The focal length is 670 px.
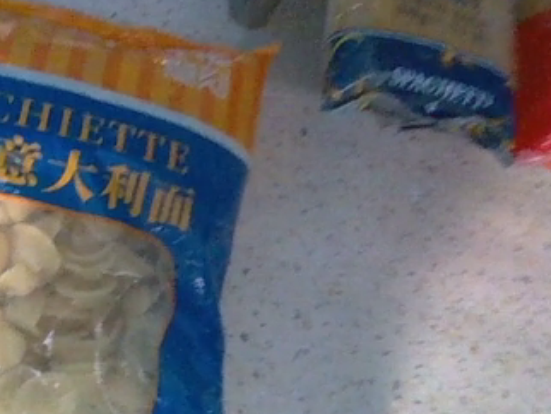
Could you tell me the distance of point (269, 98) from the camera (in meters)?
0.323

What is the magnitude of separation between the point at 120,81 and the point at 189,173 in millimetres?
41

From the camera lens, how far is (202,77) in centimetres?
25.8

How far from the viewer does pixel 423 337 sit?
0.310 metres

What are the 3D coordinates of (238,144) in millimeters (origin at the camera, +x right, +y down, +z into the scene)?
(-15, -25, 262)

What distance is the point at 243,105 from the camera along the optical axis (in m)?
0.269

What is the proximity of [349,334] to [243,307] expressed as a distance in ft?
0.165

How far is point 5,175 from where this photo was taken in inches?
8.16

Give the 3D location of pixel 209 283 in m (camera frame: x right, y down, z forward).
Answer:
(-0.024, 0.027, 0.240)

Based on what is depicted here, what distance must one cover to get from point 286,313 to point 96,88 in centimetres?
12.5

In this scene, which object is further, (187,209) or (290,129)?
(290,129)

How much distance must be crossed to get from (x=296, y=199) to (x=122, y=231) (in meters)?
0.107

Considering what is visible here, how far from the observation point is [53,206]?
0.696ft

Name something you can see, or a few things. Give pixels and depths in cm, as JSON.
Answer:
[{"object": "speckled pale table", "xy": [411, 368], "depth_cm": 30.3}]

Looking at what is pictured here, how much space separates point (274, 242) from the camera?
0.978 feet

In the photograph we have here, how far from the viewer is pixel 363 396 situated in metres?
0.289

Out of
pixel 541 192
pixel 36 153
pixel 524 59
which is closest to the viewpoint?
pixel 36 153

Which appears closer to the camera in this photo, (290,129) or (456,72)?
(456,72)
